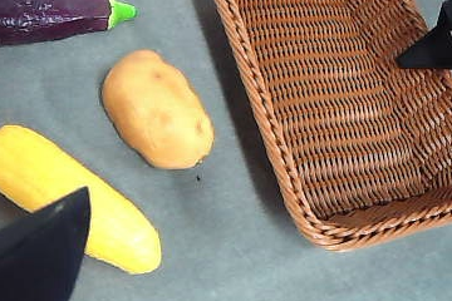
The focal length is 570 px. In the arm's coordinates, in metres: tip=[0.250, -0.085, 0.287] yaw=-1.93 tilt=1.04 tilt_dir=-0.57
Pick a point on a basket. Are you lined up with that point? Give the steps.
Basket: pixel (349, 202)
Spot straight below the gripper: below the image
Gap right in the image ≈ 0.150 m
Gap up in the image ≈ 0.147 m
Image right, in the arm's axes = (cos(yaw), sin(yaw)) = (cos(-1.93), sin(-1.93)) = (-0.352, -0.936)
Image up, in the arm's axes = (-sin(yaw), cos(yaw)) = (0.936, -0.352)
Move = gap right × image right + gap up × image up = 0.150 × (-0.352, -0.936) + 0.147 × (0.936, -0.352) = (0.085, -0.192) m
Goal = tip + move = (0.250, -0.085) + (0.085, -0.192) = (0.335, -0.277) m
Distance to move = √(0.085² + (-0.192)²) = 0.210 m
Lined up (within 0.02 m)? 0.210 ≥ 0.02, so no
